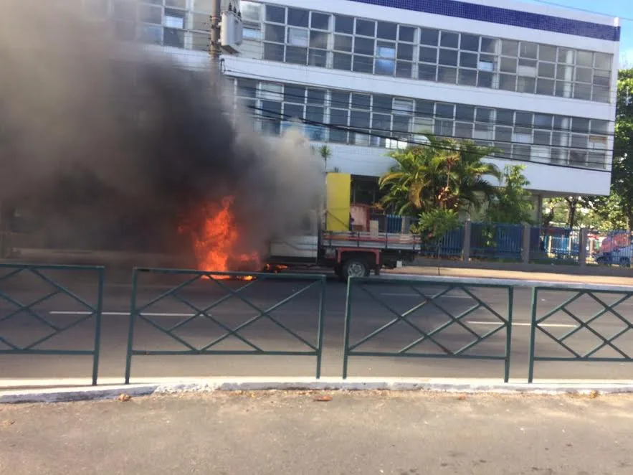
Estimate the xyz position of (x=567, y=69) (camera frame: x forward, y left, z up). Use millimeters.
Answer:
(26688, -12555, 8412)

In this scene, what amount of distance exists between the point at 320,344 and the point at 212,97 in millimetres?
9716

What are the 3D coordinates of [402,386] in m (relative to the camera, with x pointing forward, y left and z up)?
(4.66, -0.75, -1.30)

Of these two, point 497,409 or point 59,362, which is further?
point 59,362

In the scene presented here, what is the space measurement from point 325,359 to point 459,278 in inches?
434

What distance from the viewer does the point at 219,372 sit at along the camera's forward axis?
17.5 ft

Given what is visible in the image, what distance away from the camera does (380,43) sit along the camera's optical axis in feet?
79.2

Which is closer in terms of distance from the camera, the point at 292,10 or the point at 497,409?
the point at 497,409

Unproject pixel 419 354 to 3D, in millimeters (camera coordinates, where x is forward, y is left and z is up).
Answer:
(4949, -951, -1088)

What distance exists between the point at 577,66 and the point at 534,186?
258 inches

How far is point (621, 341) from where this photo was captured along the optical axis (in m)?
7.84

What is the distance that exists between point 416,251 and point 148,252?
684cm

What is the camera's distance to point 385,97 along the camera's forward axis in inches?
952

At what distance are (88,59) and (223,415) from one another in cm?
1036

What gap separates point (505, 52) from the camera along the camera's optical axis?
25672 millimetres

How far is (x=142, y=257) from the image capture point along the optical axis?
501 inches

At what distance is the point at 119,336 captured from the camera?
21.8 ft

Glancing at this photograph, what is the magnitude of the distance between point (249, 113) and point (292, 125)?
3092 mm

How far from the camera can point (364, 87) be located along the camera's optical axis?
78.3 ft

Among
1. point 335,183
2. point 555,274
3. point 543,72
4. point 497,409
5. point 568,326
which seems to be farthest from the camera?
point 543,72

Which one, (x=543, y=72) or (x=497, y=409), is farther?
(x=543, y=72)

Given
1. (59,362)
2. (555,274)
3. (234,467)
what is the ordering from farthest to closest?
(555,274) → (59,362) → (234,467)

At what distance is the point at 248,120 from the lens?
54.2ft
